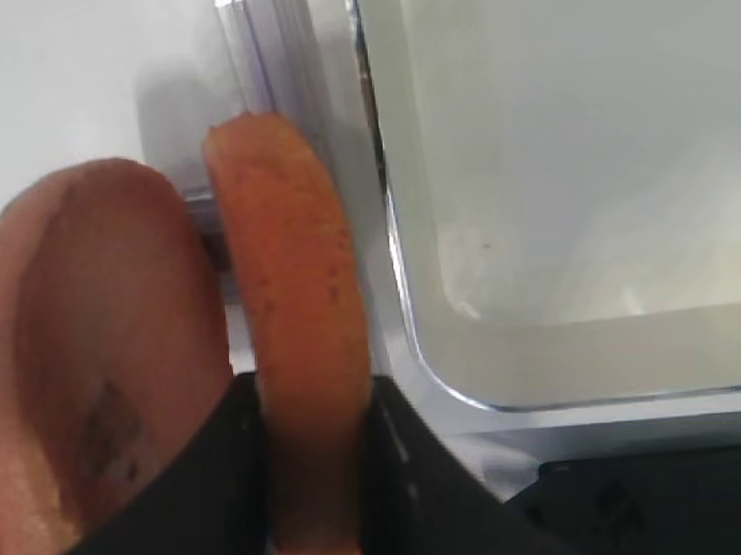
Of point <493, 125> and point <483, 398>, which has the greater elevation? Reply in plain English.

The one that's higher is point <483, 398>.

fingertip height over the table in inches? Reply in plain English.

The tool tip's height over the table is 3.0 inches.

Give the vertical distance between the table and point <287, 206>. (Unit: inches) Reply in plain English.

Measured up from the table, point <287, 206> is at 3.2 inches.

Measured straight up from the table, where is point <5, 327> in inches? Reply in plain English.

Point <5, 327> is 3.3 inches above the table.

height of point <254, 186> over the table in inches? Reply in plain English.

Point <254, 186> is 3.2 inches above the table.

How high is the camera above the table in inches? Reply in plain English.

The camera is 6.5 inches above the table.

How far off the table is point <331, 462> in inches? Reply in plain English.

Point <331, 462> is 3.8 inches above the table.

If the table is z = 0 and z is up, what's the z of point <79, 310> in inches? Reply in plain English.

Point <79, 310> is 2.8 inches above the table.

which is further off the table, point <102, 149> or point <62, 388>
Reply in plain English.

Of point <102, 149> and point <62, 388>, point <62, 388> is higher.

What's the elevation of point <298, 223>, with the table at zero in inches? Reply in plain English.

Point <298, 223> is 3.3 inches above the table.

